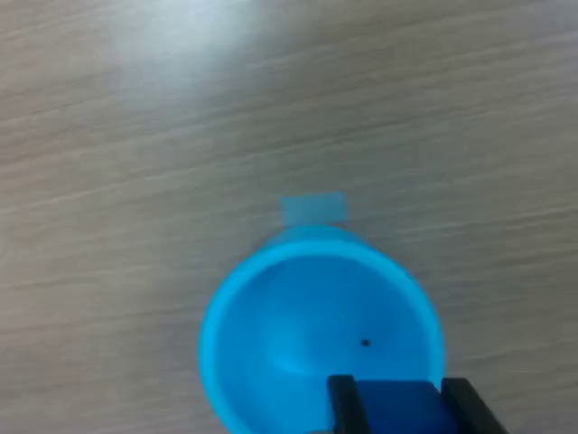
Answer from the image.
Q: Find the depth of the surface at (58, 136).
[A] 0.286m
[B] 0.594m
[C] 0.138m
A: A
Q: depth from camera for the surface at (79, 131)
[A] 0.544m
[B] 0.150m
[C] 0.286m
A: C
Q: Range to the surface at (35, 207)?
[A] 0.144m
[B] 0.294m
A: B
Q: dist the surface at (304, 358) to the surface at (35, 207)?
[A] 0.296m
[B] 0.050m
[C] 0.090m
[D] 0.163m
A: D
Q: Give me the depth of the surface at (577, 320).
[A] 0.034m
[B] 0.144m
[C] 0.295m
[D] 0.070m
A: C
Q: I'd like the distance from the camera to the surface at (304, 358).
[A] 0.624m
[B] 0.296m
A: B
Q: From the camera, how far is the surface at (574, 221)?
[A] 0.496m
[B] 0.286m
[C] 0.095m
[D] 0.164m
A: B
